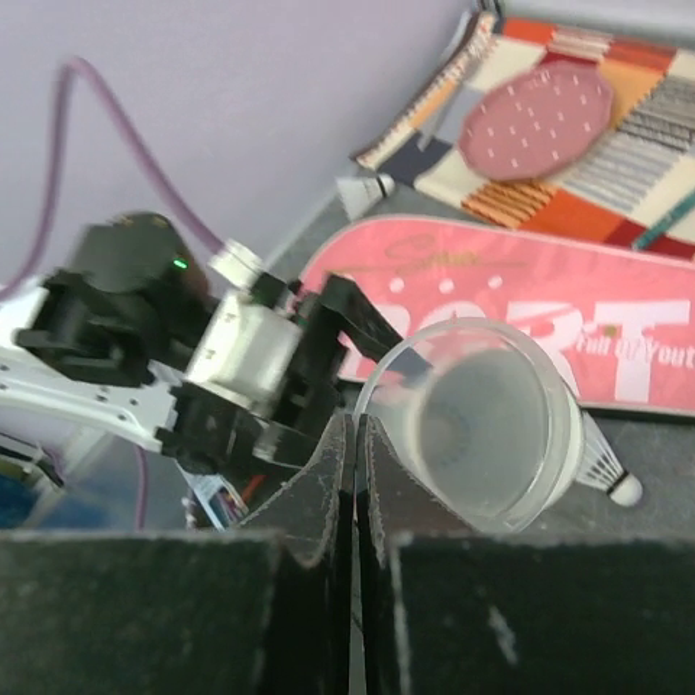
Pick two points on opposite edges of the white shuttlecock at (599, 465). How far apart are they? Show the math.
Physical span ≈ 3.9 cm
Opposite edges: (579, 481), (615, 454)
Apparent span = √((615 − 579)² + (481 − 454)²) = 45 px
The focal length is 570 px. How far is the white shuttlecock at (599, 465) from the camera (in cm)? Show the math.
Distance = focal length × physical span / apparent span = 570 × 3.9 / 45 = 49.4 cm
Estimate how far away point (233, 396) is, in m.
0.28
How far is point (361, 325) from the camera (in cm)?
34.2
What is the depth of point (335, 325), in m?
0.35
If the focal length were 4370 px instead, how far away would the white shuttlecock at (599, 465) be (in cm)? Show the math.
Distance = focal length × physical span / apparent span = 4370 × 3.9 / 45 = 378.7 cm
